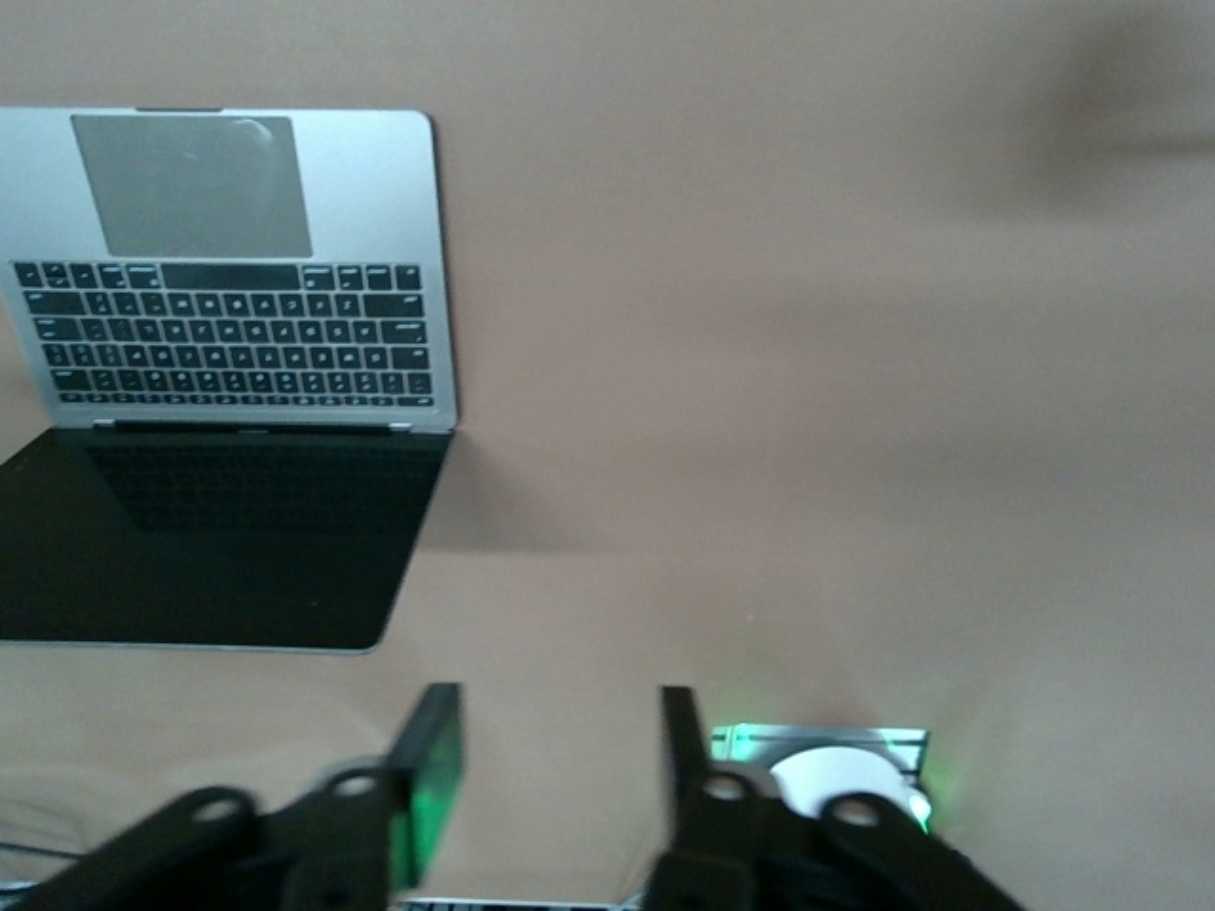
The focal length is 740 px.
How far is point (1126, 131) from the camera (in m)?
0.448
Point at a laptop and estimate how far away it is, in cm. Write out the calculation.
Pixel: (224, 293)
Opposite edges: (33, 379), (454, 379)
Span in the image = 454 - 33 = 421 px
Physical span ≈ 30.5 cm
Distance from the camera = focal length × physical span / span in the image = 740 × 30.5 / 421 = 53.6 cm
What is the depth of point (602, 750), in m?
0.680
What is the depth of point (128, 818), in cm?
73.2
